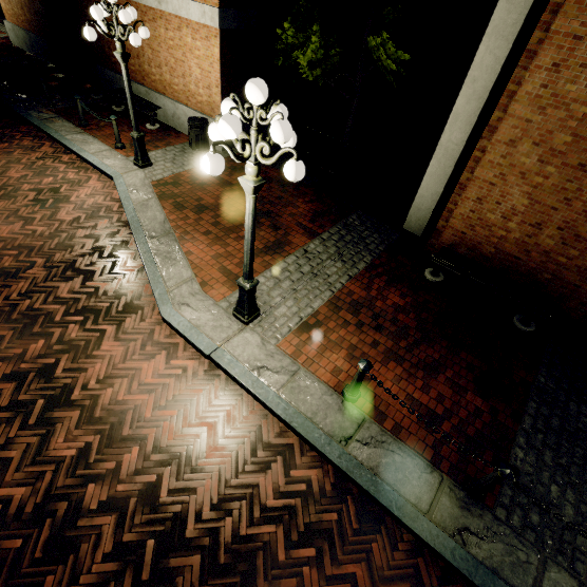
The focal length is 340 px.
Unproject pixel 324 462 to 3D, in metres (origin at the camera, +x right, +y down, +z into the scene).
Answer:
(0.43, 2.33, 4.60)

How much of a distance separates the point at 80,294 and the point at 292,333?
3930 mm

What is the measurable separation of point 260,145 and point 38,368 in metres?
4.58

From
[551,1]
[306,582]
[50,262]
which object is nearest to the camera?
[306,582]

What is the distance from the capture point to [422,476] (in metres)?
4.50

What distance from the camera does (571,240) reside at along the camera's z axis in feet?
20.6

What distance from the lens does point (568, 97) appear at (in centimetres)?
541

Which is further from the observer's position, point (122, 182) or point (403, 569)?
point (122, 182)

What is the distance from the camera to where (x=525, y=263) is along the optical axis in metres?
6.97

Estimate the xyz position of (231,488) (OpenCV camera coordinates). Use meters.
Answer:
(-0.78, 2.47, 4.23)

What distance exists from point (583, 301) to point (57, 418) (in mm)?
9274

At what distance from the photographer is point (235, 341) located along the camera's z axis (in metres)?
5.68

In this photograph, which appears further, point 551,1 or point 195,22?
point 195,22

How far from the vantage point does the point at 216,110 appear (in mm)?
10225

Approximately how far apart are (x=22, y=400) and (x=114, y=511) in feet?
6.96

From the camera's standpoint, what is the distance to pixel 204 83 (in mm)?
10033

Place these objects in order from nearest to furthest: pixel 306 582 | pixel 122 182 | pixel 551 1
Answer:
1. pixel 306 582
2. pixel 551 1
3. pixel 122 182

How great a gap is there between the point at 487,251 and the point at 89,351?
26.0 feet

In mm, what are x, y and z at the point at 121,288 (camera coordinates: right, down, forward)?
(-3234, -84, 6374)

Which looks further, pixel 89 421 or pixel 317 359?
pixel 317 359

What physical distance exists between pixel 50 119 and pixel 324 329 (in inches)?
448

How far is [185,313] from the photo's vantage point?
597cm

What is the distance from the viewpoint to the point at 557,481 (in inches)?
185
